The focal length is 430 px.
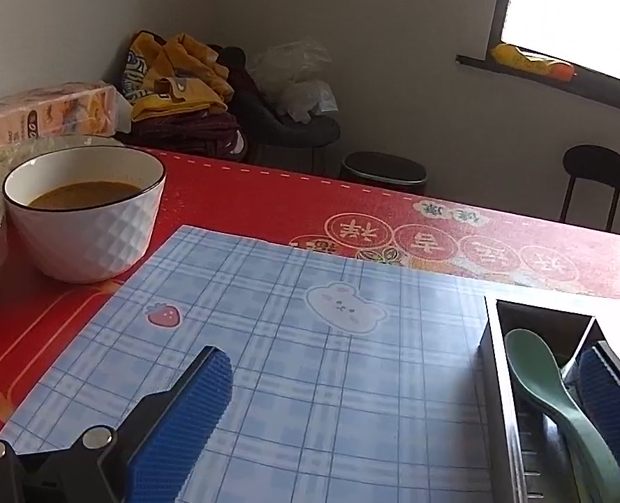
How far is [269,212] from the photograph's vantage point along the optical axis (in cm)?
47.0

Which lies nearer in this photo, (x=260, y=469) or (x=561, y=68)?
(x=260, y=469)

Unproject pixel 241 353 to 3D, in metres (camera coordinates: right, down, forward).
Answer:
(-0.046, 0.066, 0.275)

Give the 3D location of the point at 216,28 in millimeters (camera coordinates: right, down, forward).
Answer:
(-313, -658, 1160)

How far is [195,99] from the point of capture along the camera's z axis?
758 mm

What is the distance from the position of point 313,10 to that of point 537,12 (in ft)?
2.384

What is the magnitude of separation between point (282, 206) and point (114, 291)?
0.753ft

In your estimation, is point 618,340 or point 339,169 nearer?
point 618,340

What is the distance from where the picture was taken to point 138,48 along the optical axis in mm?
820

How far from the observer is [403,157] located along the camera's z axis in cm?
123.1

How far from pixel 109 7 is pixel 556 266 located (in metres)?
0.921

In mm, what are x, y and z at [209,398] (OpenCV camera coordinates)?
(-26, 36, 102)

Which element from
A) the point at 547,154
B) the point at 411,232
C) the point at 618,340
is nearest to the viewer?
the point at 618,340

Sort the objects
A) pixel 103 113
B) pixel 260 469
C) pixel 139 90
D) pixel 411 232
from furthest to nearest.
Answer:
pixel 139 90 > pixel 103 113 > pixel 411 232 > pixel 260 469

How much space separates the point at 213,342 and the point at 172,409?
0.200m

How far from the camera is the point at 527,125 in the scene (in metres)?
1.120

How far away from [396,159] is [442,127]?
0.553ft

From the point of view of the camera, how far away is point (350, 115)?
1209 mm

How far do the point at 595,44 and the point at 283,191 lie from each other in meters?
1.268

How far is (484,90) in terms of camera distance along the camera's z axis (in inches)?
43.58

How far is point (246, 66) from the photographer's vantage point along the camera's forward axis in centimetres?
103.5

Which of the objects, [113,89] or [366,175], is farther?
[366,175]

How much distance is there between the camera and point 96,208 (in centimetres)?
27.2
